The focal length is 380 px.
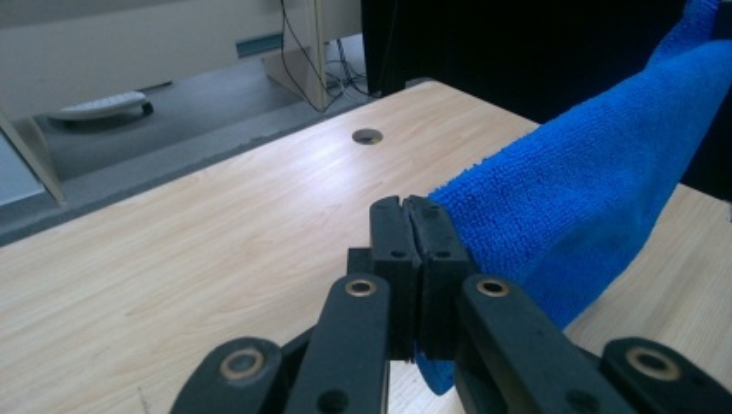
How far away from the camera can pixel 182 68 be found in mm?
1416

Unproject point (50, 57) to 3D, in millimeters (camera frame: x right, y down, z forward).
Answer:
(-979, -464, 1154)

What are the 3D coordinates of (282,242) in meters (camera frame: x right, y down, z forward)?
(-0.097, 0.040, 0.430)

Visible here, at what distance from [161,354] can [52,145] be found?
1806 mm

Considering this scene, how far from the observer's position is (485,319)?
61 mm

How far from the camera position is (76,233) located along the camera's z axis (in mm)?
437

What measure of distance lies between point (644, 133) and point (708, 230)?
40.7 cm

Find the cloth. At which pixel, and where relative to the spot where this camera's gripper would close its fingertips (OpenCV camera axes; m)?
(572, 173), offset (0.072, -0.021, 0.035)

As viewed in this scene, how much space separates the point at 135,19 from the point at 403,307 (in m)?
1.54

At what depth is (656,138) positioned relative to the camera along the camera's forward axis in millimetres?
176

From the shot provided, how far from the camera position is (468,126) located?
0.63 metres

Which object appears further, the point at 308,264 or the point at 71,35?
the point at 71,35

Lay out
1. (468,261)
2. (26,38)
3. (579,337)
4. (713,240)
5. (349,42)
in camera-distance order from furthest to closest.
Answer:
(349,42) → (26,38) → (713,240) → (579,337) → (468,261)

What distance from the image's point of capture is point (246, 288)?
0.38 m

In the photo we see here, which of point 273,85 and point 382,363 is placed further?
point 273,85

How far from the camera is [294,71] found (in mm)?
1957

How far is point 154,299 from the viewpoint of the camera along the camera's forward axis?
1.218ft

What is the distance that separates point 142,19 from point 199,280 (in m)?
1.26
